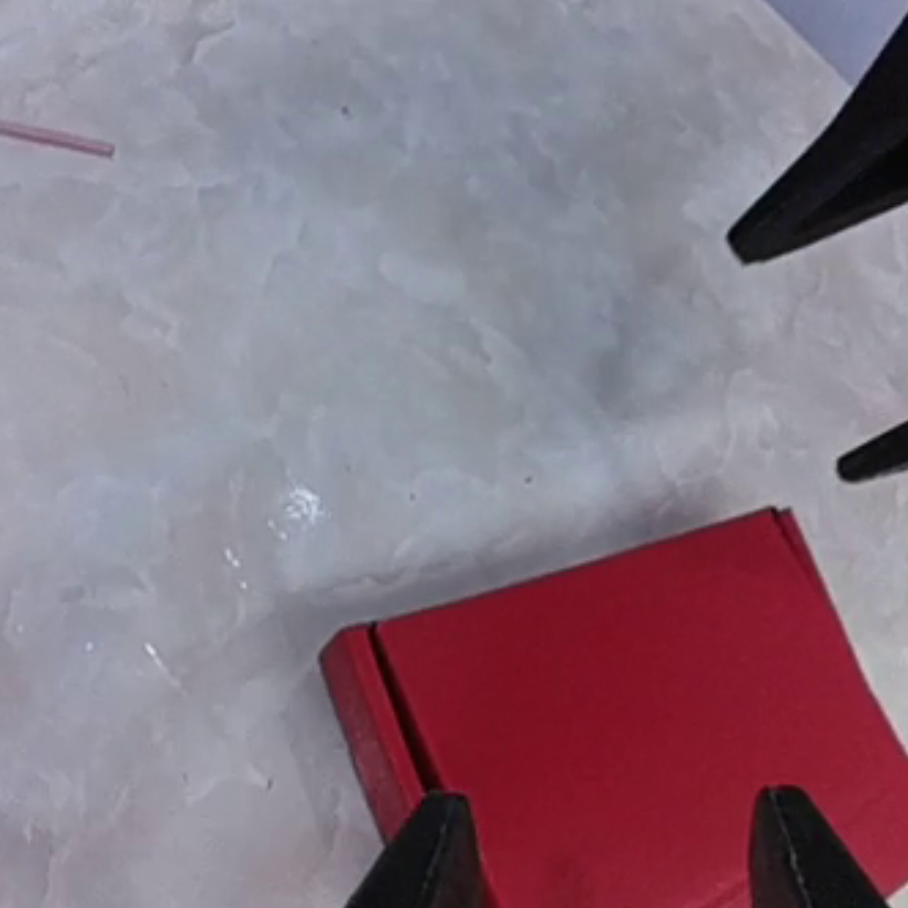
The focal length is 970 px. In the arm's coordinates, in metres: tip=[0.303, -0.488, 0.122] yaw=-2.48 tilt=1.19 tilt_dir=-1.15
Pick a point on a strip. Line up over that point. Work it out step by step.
Strip: at (4, 127)
Where the gripper would land: (336, 899)
Error right in the image: about -0.123 m
Error up in the image: about 0.168 m
Image right, in the arm's axes = (cos(yaw), sin(yaw)) = (cos(-2.48), sin(-2.48)) = (-0.789, -0.614)
Image up, in the arm's axes = (-sin(yaw), cos(yaw)) = (0.614, -0.789)
Move = error right * image right + error up * image up = -0.123 * (-0.789, -0.614) + 0.168 * (0.614, -0.789) = (0.200, -0.057) m
New position = tip + move = (0.303, -0.488) + (0.200, -0.057) = (0.503, -0.545) m
Length of the move = sqrt(0.200^2 + (-0.057)^2) = 0.208 m
Already lined up (within 0.02 m)? 0.208 >= 0.02, so no
